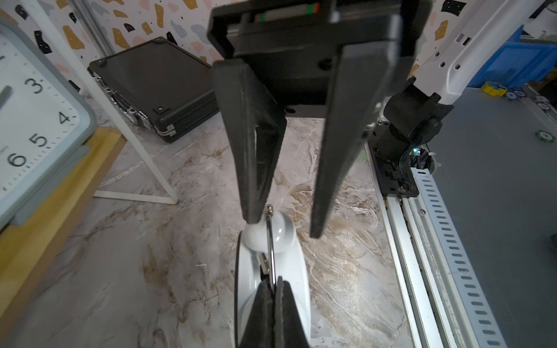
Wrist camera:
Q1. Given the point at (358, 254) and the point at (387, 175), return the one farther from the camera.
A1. the point at (387, 175)

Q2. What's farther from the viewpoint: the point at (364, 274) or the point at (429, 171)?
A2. the point at (429, 171)

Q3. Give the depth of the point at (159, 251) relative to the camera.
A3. 30.8 cm

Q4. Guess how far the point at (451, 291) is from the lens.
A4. 29.6 cm

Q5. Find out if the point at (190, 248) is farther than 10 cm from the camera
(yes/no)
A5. yes

